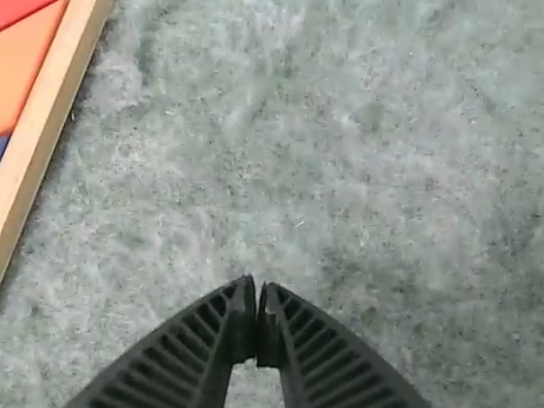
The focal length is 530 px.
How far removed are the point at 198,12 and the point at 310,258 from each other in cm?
9.6

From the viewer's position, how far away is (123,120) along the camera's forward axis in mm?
180

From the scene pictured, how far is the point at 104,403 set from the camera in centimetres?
8.9

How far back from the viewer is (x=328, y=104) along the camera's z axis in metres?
0.173

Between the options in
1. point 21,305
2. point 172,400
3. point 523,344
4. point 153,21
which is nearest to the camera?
point 172,400

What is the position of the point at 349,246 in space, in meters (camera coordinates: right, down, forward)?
(0.023, 0.013, 0.158)

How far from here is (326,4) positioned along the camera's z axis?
184 millimetres

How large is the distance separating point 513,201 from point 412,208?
0.098ft

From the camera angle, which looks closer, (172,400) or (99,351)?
(172,400)

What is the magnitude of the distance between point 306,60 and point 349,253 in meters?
0.067

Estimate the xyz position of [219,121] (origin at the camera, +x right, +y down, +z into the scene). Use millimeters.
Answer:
(-17, -27, 175)

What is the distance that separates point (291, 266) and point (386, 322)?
0.032 metres

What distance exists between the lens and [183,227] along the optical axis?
0.166 m

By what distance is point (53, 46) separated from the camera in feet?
0.596

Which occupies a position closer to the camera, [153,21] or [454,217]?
[454,217]

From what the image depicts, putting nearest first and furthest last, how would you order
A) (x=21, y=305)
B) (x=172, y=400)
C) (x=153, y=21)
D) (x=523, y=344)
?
1. (x=172, y=400)
2. (x=523, y=344)
3. (x=21, y=305)
4. (x=153, y=21)

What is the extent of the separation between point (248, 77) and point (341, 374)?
112 mm

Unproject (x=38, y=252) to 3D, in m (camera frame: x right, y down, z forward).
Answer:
(-0.072, 0.015, 0.170)

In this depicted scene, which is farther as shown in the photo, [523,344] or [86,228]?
[86,228]

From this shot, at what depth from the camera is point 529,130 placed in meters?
0.161

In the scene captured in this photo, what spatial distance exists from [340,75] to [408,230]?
0.185ft

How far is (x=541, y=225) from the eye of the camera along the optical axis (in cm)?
15.2

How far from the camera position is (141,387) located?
9.4cm
